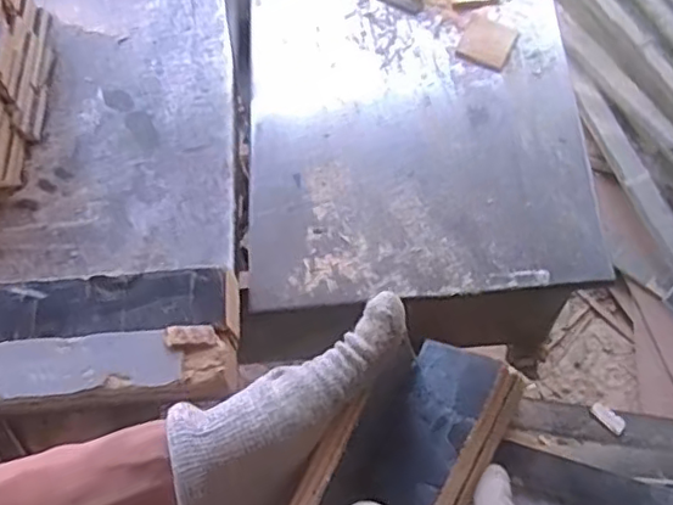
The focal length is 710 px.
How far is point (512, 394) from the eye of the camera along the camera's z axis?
0.394 metres

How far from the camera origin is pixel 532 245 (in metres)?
0.751

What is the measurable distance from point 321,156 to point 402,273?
178 mm

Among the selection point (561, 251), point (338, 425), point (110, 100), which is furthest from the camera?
point (110, 100)

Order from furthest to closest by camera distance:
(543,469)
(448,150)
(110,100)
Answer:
1. (543,469)
2. (110,100)
3. (448,150)

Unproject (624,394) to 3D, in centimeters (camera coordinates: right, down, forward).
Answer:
(57.7, 28.5, 136.5)

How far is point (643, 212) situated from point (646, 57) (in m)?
0.368

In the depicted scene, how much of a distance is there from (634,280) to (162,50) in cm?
99.3

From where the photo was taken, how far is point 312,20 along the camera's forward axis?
0.917m

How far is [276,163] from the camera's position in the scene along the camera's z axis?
0.842 m

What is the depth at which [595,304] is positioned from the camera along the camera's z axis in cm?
143.5

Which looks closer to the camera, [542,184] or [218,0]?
[542,184]

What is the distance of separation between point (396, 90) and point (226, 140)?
21.1cm

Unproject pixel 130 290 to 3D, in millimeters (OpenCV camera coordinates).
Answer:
(-204, 38, 732)

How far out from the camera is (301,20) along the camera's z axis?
0.919 m

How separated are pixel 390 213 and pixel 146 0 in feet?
1.469

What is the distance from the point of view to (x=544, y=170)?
2.586ft

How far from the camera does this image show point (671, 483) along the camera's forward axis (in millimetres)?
1138

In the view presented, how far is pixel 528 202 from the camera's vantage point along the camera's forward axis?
2.543 ft

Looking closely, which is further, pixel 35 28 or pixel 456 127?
pixel 35 28

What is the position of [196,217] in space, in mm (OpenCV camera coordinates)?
(-157, -40, 823)

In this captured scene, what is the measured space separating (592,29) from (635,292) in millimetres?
592

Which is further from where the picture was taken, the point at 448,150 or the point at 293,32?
the point at 293,32
